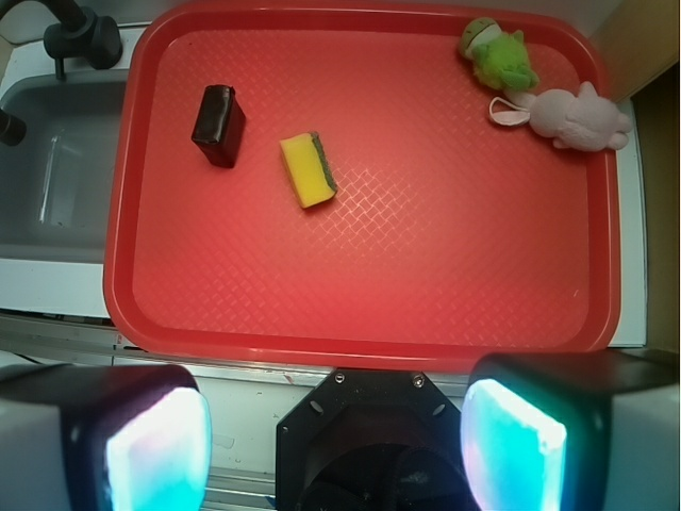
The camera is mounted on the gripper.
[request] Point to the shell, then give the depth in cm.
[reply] not in this picture
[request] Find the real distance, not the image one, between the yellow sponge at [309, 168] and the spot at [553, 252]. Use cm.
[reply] 21.3 cm
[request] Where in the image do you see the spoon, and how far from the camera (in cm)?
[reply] not in view
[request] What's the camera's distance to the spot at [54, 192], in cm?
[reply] 35.7 cm
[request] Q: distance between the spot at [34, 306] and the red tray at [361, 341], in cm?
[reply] 29.7 cm
